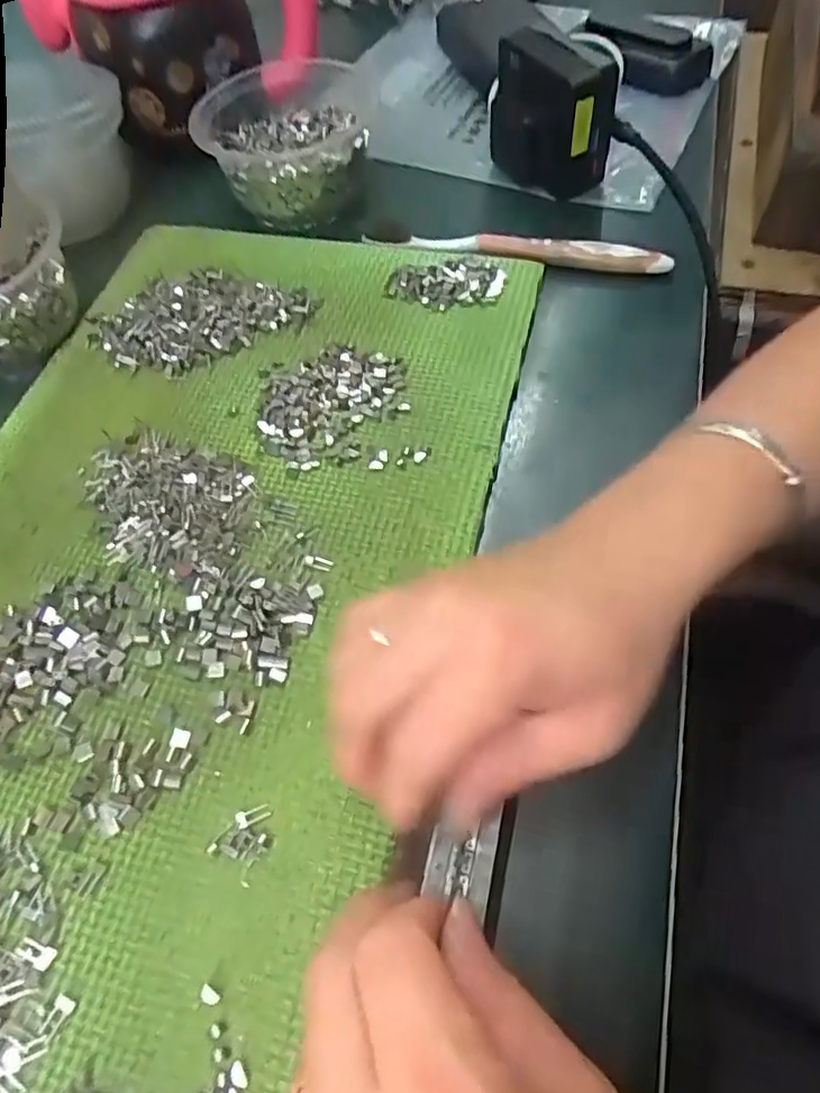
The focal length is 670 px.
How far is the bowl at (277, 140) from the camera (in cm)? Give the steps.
Endpoints: (190, 135), (368, 135)
Physical size: about 11.5 cm
Apparent size = 368 - 190 = 178 px
Distance from the camera = focal length * physical size / apparent size = 670 * 11.5 / 178 = 43.3 cm
